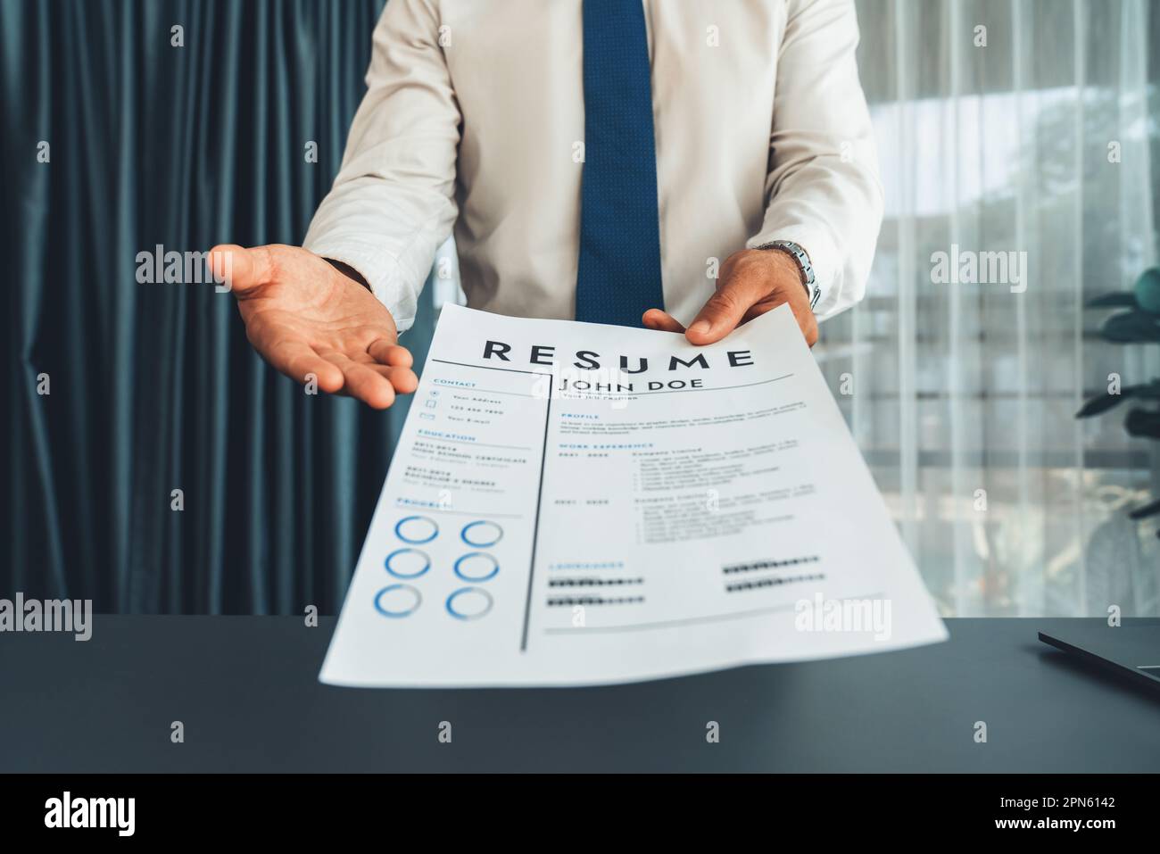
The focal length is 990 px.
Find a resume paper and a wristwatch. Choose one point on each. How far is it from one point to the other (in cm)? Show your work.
Resume paper: pixel (622, 514), depth: about 42.5 cm
Wristwatch: pixel (800, 265), depth: about 69.7 cm
Offset across the image: about 20.5 cm
Depth offset = 69.7 - 42.5 = 27.2 cm
Distance = sqrt(offset across the image^2 + depth offset^2) = sqrt(20.5^2 + 27.2^2) = 34.1 cm
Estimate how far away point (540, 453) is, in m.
0.459
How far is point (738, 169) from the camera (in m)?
0.867
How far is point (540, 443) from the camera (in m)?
0.465
